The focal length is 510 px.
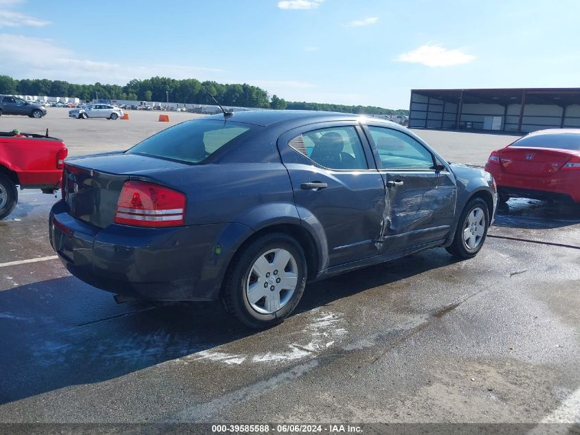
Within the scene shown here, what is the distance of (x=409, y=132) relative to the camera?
5.24m

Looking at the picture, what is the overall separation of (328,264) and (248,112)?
5.36 feet

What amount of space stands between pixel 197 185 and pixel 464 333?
2342 millimetres

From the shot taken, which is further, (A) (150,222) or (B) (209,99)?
(B) (209,99)

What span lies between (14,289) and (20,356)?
142 centimetres

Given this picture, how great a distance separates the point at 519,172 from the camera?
8778 millimetres

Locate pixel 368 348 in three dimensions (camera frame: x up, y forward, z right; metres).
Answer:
(-0.94, 3.67, 0.57)

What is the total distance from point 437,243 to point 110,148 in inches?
518

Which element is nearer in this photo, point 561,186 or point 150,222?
point 150,222

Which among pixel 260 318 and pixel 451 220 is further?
pixel 451 220

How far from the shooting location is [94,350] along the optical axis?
349 centimetres

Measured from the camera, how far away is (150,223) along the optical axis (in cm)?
334

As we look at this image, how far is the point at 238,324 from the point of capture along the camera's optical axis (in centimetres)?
400

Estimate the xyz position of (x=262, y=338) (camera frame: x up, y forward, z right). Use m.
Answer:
(-0.90, 3.80, -0.21)

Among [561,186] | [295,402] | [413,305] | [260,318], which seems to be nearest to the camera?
[295,402]

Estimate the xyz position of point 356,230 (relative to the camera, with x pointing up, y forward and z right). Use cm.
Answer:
(-11, 439, 57)

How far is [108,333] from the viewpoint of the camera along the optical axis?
3.77 metres

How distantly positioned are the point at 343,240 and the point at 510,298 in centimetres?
177

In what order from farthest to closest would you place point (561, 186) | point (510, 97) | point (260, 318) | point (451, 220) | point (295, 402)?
1. point (510, 97)
2. point (561, 186)
3. point (451, 220)
4. point (260, 318)
5. point (295, 402)

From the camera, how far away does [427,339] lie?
385cm

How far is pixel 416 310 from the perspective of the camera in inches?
174

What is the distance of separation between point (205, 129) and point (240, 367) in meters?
2.06

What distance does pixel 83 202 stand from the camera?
12.5 feet
